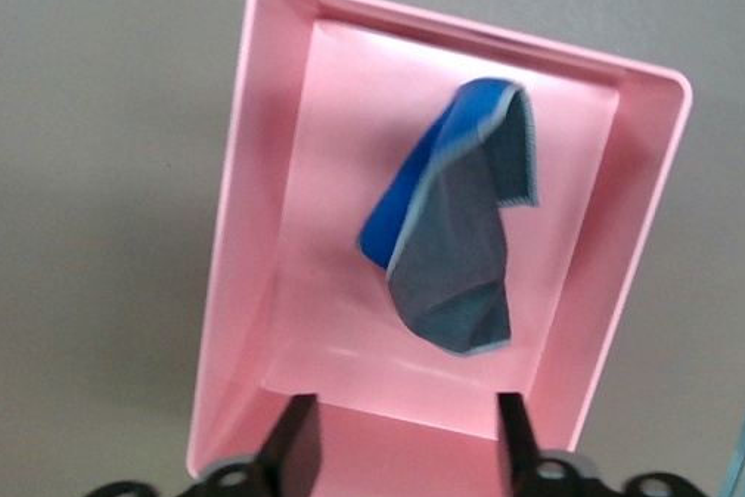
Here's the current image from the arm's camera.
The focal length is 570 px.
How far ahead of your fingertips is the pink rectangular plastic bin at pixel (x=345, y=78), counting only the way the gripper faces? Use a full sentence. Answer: Projected onto the approach axis, the distance from the fingertips to the pink rectangular plastic bin at pixel (x=345, y=78) comes to 9.9 inches.
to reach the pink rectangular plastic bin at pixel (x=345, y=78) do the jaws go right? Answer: Nope
